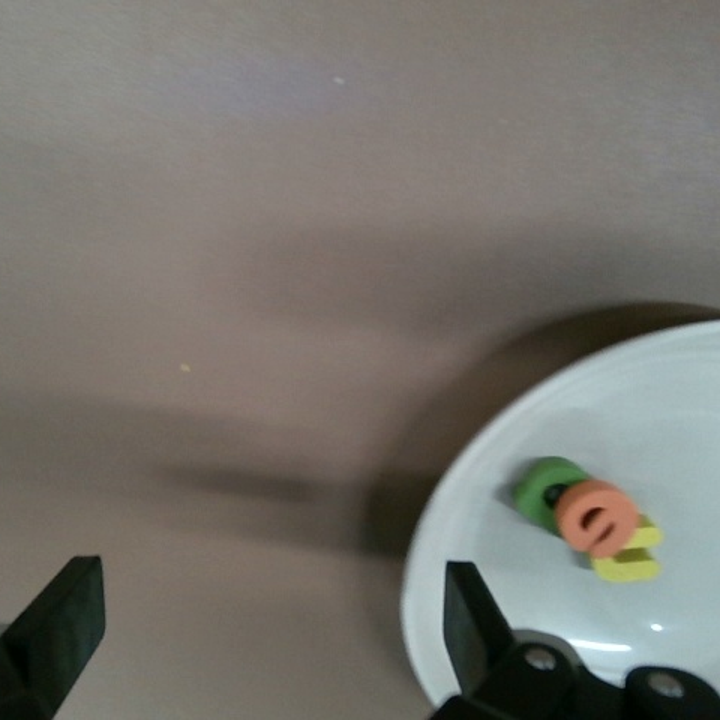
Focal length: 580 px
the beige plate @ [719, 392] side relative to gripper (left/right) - right
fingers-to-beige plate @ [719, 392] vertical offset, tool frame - 1.8 inches up
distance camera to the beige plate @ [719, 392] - 7.6 inches
